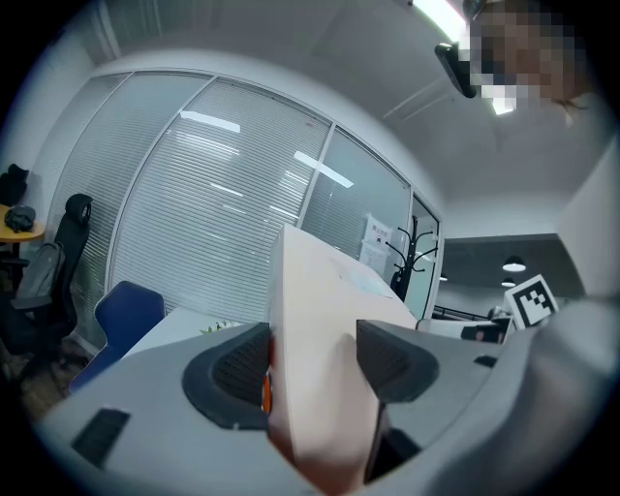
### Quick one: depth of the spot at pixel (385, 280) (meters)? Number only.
1.152

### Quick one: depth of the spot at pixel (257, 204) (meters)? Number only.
0.790

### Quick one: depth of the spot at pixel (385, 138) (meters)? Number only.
1.241

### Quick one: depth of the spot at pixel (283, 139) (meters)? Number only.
0.845

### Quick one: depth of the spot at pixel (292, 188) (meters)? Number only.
0.872

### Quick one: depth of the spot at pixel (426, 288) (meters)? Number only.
1.569

